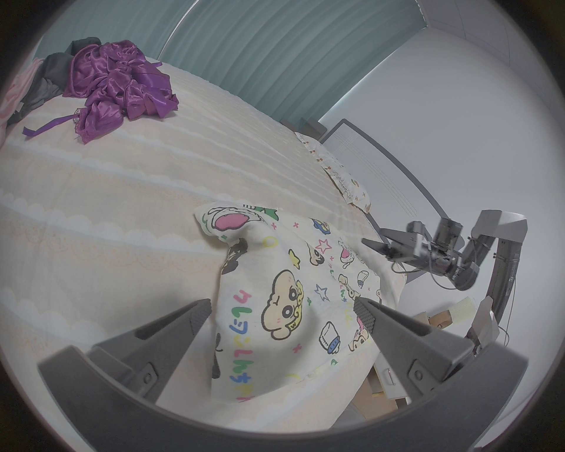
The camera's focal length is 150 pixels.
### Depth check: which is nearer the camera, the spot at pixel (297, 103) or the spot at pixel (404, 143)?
the spot at pixel (404, 143)

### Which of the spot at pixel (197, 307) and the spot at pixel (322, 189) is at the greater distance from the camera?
the spot at pixel (322, 189)

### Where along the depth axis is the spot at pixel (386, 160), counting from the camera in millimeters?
971 mm

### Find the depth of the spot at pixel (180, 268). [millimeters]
107 mm

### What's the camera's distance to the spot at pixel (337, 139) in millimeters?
1322 mm

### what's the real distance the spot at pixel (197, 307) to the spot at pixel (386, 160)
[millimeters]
1355 mm

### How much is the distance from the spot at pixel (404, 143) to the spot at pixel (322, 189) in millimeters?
972 mm

